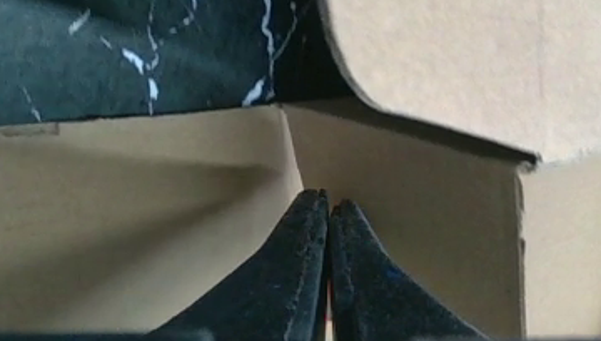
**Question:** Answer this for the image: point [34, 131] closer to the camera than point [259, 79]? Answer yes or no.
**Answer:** yes

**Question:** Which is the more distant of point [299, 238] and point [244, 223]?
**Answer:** point [244, 223]

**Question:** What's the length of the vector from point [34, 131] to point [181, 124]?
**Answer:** 28 mm

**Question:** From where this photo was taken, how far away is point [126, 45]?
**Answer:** 126 mm

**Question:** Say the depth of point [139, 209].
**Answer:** 138 mm

